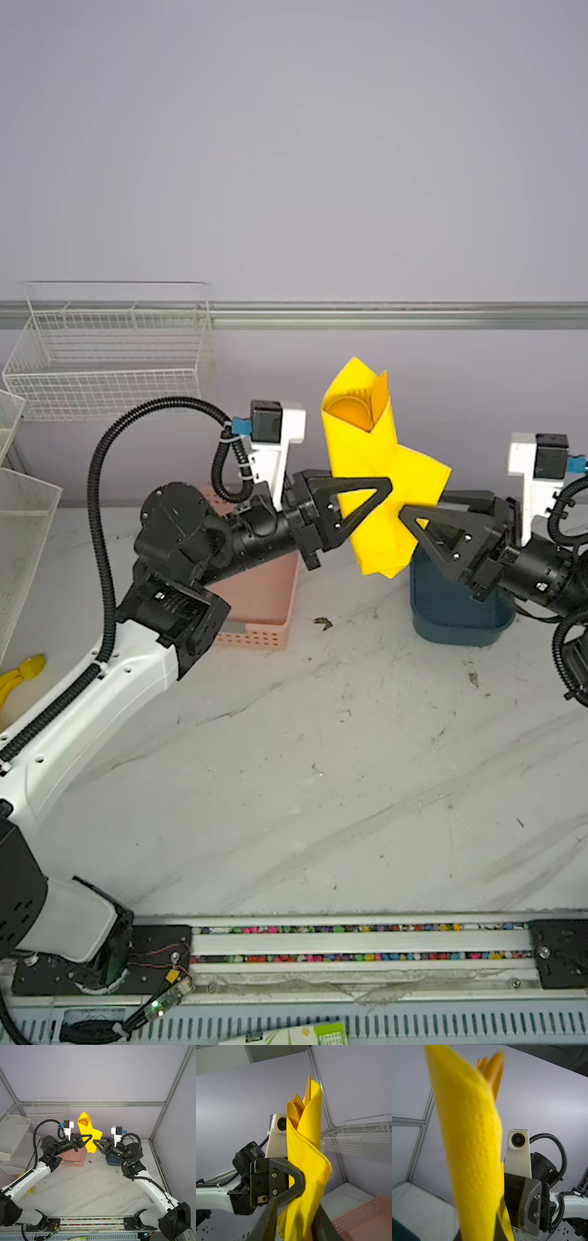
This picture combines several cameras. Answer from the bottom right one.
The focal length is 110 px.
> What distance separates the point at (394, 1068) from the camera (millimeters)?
approximately 408 mm
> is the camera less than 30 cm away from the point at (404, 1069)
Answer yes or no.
no
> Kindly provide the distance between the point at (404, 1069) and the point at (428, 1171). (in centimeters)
approximately 56.7 cm
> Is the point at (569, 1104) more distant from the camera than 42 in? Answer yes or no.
no
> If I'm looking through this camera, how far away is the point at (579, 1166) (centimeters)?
approximately 67.2 cm
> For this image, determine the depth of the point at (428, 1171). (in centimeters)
approximately 73.2 cm
